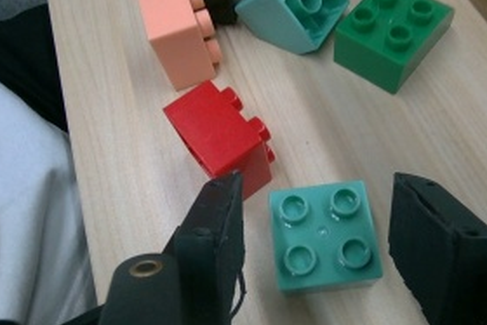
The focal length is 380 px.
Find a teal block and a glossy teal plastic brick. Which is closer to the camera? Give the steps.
Teal block: at (291, 7), depth ≈ 15.8 cm
Glossy teal plastic brick: at (327, 252), depth ≈ 11.4 cm
Compare the depths: 11.4 < 15.8
Closer to the camera: glossy teal plastic brick
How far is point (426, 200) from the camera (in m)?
0.083
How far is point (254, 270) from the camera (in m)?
0.133
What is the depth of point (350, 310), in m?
0.125
